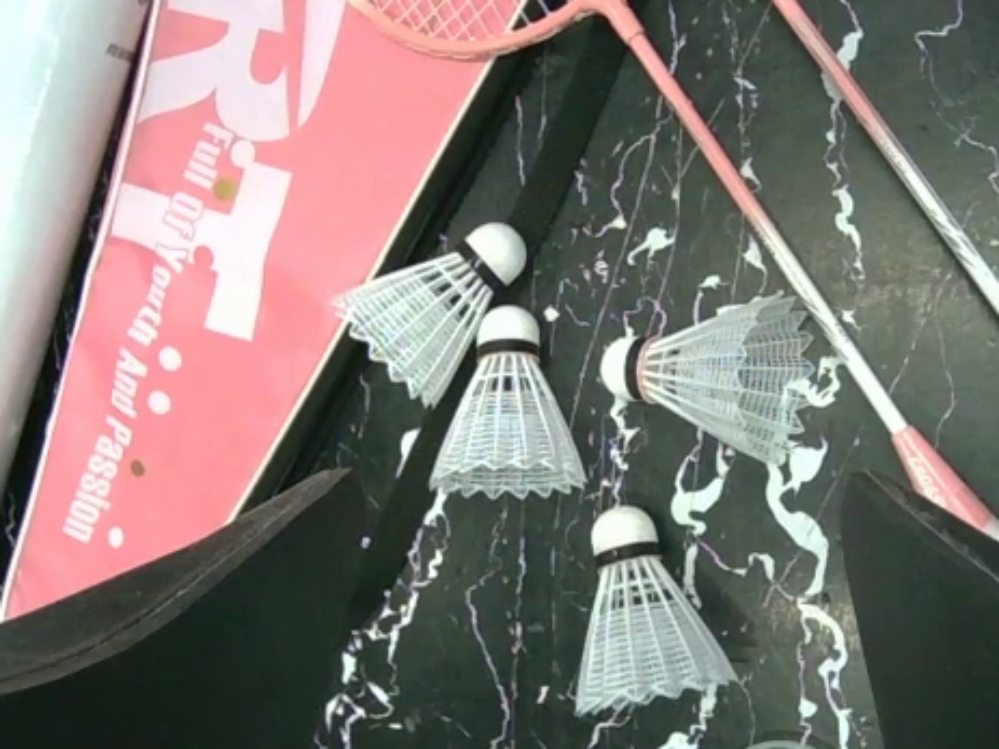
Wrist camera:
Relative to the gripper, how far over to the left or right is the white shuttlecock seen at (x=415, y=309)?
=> Left 7.7 cm
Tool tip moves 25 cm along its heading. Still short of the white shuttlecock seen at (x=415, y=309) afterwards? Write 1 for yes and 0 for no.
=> 0
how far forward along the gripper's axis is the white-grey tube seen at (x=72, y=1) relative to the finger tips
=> Approximately 33.2 cm
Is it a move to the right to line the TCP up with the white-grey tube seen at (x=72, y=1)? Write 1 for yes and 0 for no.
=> 0
